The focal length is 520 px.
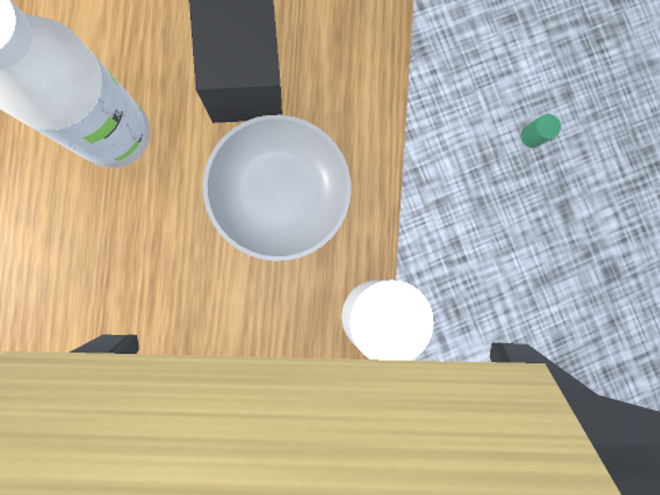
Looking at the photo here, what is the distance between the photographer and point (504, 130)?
387 mm

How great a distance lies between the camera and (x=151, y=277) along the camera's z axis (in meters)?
0.360

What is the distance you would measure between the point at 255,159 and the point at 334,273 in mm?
97

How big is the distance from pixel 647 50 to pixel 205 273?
37.4cm

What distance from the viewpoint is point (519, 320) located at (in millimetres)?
379

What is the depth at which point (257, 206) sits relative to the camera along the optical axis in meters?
0.364

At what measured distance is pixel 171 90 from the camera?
14.53 inches

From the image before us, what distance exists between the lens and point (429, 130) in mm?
382

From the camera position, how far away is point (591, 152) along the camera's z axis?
0.391 meters

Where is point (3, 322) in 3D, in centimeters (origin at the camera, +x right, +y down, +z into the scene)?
(-21.8, 5.0, 35.2)

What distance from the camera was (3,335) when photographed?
1.152 ft

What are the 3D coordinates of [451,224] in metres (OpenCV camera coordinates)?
(0.089, -0.017, 0.379)

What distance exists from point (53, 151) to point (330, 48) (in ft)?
0.676
